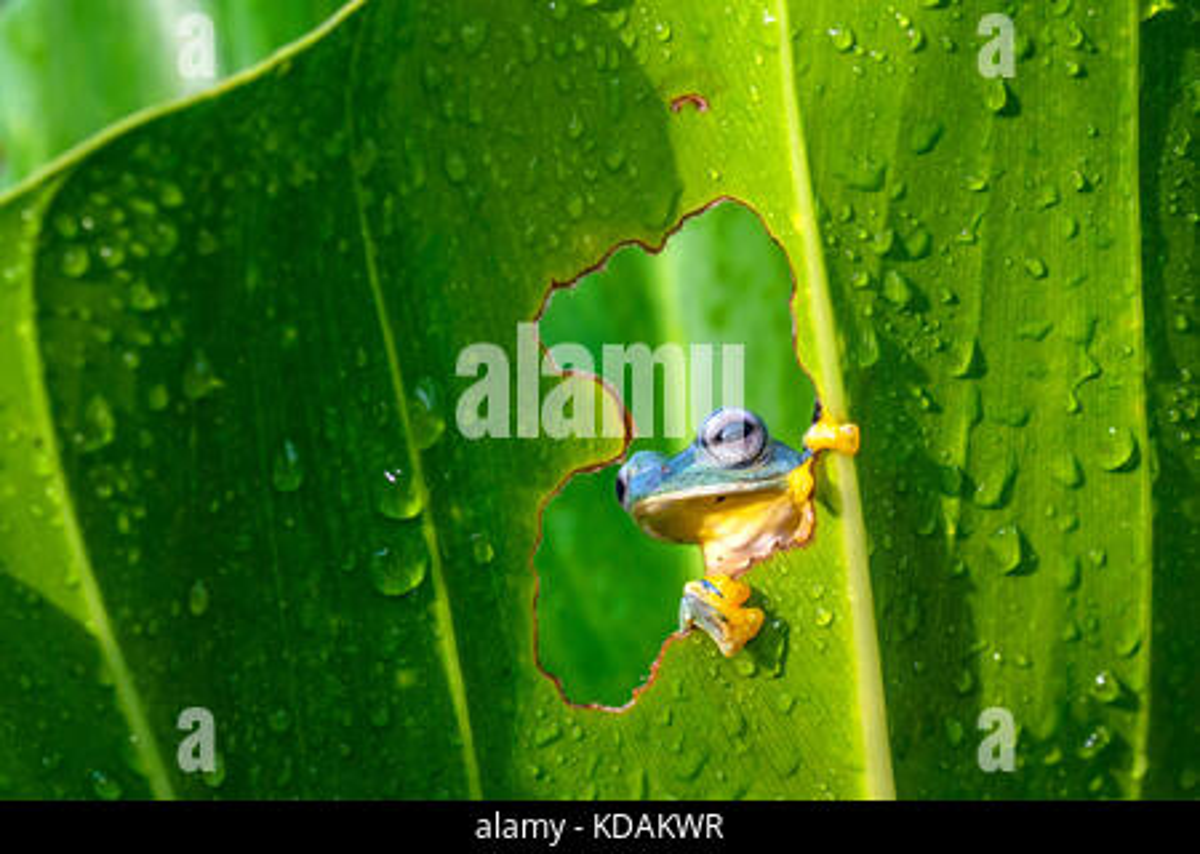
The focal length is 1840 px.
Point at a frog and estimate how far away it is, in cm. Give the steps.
Position in the image: (732, 508)
Edge pixels: (681, 631), (817, 404)
Size in pixels = sqrt((817 - 681)**2 + (631 - 404)**2) = 265 px
Real size ~ 3.2 cm
Depth = focal length * real size / size in pixels = 1840 * 3.2 / 265 = 22.2 cm
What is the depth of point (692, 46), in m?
0.220
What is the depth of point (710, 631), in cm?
22.2
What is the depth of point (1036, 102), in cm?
22.0
